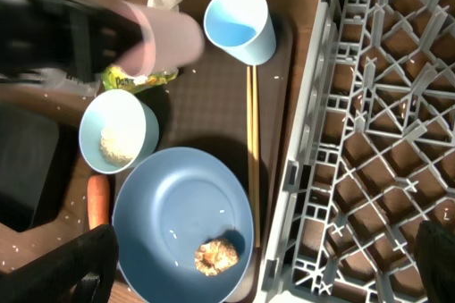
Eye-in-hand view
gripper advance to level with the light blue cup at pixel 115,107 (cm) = 34
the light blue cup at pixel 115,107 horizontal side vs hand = left
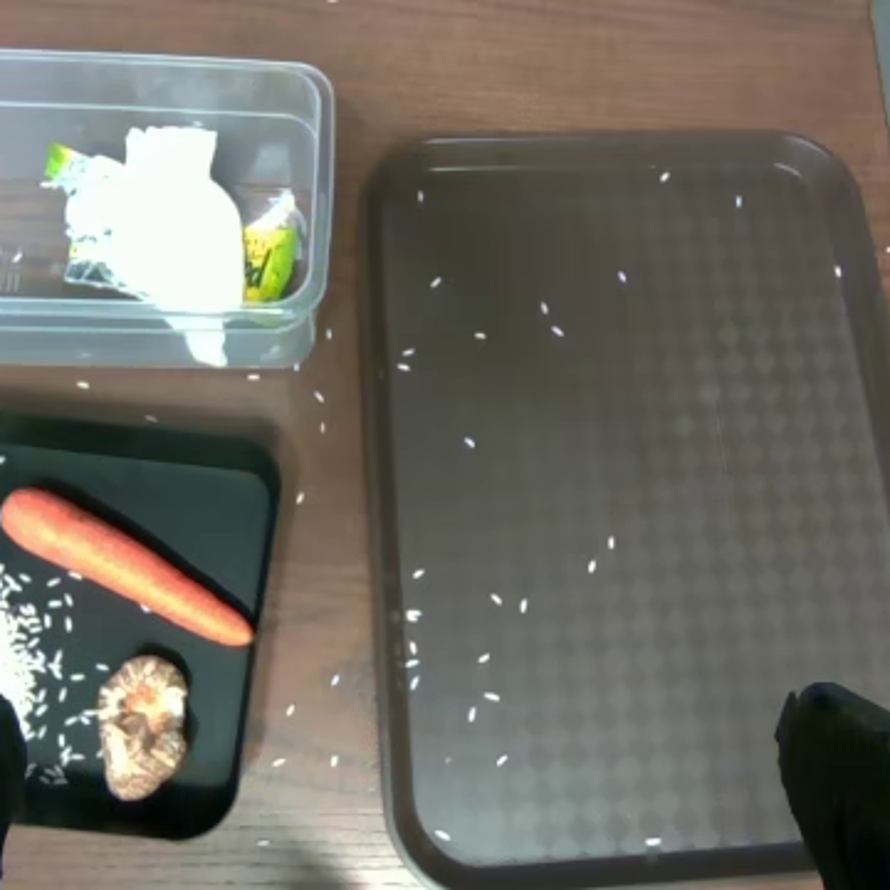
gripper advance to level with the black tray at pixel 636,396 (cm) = 35
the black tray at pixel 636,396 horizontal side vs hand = right
